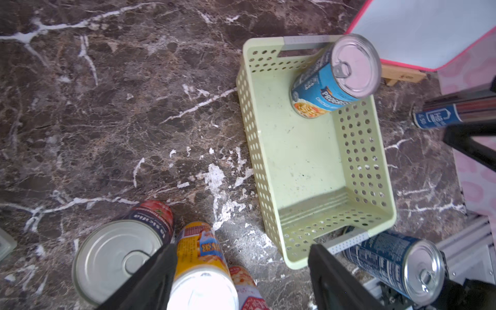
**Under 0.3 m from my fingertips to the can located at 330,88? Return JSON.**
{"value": true}

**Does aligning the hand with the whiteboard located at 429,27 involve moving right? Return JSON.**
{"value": true}

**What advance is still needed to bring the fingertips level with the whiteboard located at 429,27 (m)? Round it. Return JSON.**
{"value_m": 0.26}

